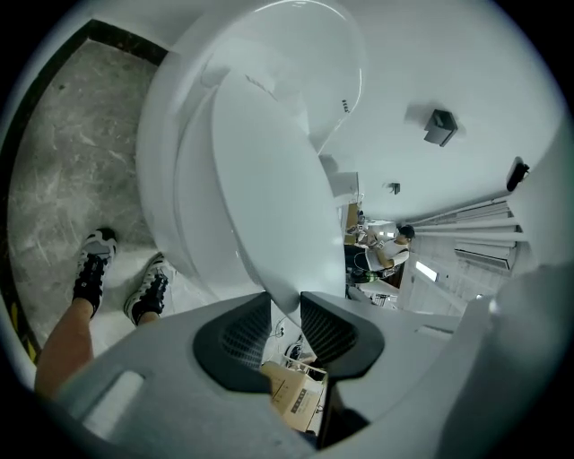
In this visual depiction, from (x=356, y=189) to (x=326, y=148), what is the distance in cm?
38.5

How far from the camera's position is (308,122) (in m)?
0.320

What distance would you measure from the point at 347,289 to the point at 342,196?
0.870 m

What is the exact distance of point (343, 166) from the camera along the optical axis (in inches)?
45.52

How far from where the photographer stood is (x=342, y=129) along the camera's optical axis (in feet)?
2.206

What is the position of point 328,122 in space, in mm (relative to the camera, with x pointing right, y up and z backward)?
(124, 308, -323)

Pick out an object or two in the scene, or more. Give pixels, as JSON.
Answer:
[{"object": "lid", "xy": [260, 179]}]

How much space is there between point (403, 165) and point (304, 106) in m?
1.177

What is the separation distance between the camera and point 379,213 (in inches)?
121.98

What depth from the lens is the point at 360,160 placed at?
1.002 meters

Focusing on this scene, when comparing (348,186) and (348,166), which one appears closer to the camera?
(348,186)

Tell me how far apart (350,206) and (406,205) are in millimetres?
1193

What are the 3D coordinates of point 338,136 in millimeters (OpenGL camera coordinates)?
(340, 595, -746)

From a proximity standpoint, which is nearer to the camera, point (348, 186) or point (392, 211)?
point (348, 186)

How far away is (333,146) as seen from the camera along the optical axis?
0.869 metres

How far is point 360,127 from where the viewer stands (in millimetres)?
622

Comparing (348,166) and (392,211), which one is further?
(392,211)

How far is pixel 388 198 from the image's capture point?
185.7 centimetres
